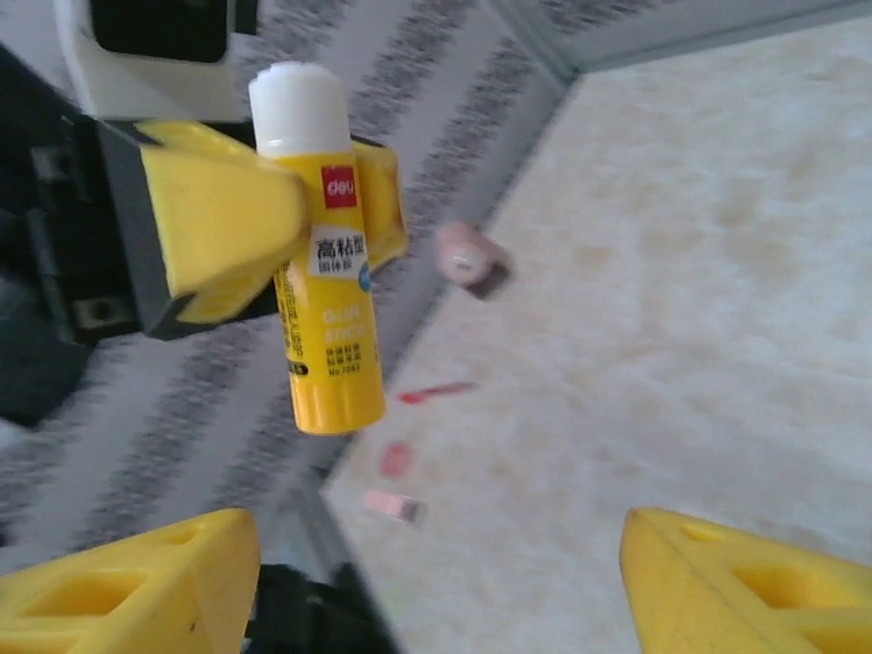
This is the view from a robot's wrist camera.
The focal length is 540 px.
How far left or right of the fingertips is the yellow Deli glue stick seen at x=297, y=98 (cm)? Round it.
left by 3cm
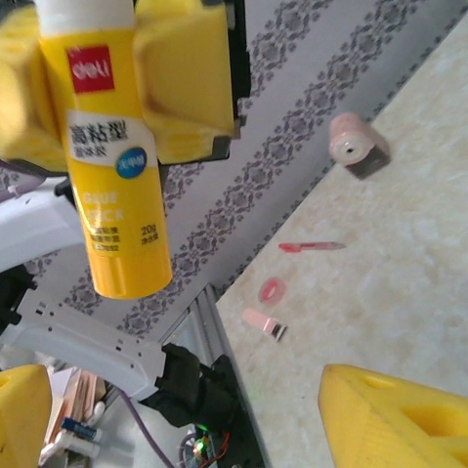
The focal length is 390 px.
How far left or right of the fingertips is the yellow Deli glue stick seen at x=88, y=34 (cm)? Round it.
left by 2cm
